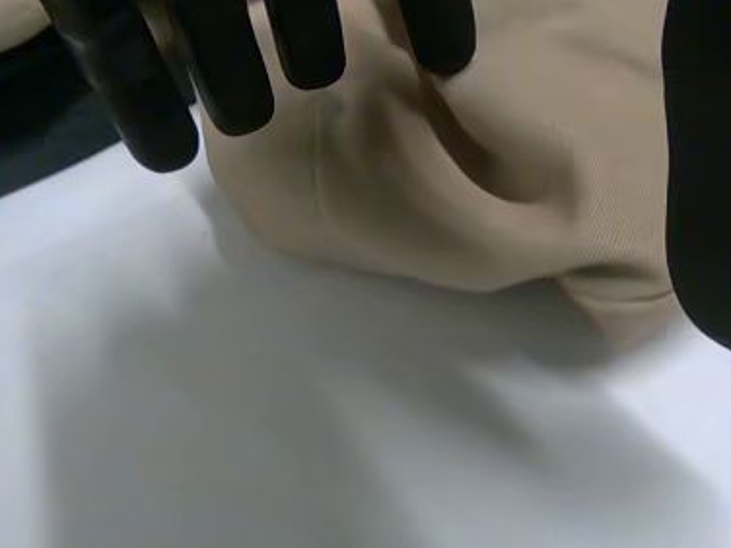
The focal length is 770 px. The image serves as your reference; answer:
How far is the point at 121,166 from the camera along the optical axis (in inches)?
9.90

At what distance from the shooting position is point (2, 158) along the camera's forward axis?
0.267m

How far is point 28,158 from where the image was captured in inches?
10.48

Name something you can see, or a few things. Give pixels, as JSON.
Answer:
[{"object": "tan cloth", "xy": [535, 94]}]

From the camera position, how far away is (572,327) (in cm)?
18.6
